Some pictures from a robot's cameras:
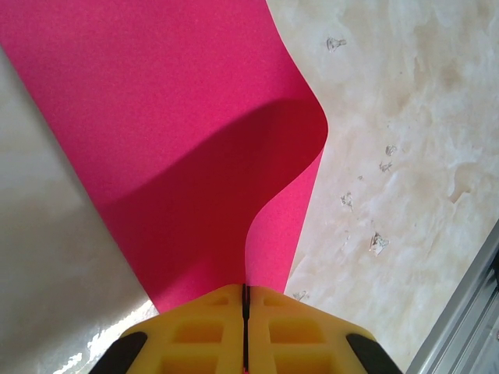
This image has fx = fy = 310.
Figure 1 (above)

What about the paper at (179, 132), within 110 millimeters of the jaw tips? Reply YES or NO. YES.
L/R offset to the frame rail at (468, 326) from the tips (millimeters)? 195 right
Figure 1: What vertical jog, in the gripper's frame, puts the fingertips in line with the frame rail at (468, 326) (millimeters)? 152 down
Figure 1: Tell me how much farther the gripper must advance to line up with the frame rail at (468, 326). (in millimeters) 118
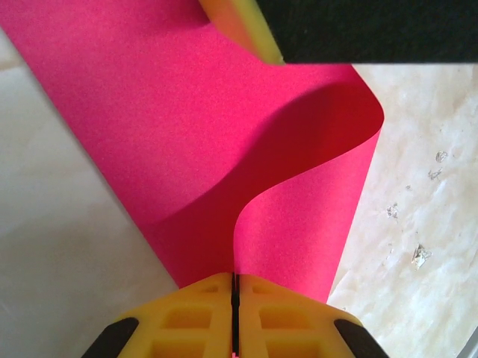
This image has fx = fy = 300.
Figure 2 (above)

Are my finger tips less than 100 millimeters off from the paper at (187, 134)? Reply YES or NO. YES.
